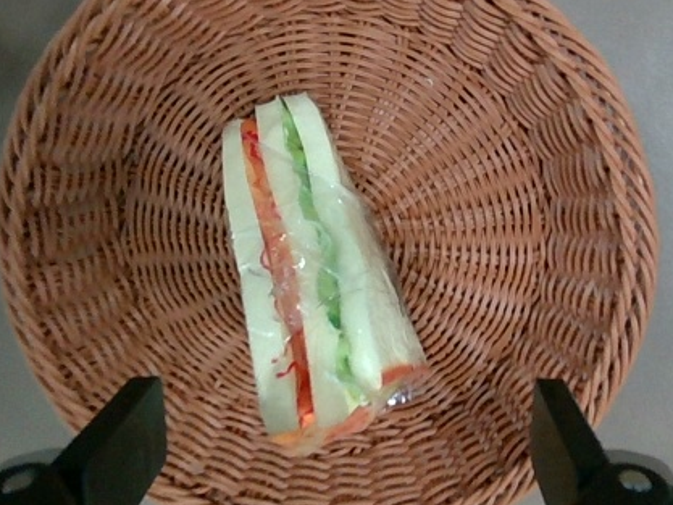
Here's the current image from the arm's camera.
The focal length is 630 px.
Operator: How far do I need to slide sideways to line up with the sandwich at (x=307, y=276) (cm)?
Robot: 2 centimeters to the left
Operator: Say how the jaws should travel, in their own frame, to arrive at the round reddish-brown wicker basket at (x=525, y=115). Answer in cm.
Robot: 7 centimeters to the right; 6 centimeters up; 14 centimeters forward
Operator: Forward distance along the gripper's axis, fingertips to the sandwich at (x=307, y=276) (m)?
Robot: 0.08 meters
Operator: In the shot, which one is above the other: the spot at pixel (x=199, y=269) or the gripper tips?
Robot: the spot at pixel (x=199, y=269)
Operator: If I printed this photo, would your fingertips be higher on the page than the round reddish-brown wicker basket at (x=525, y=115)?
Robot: no
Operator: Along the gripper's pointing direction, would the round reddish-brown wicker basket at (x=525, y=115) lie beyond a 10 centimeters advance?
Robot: yes
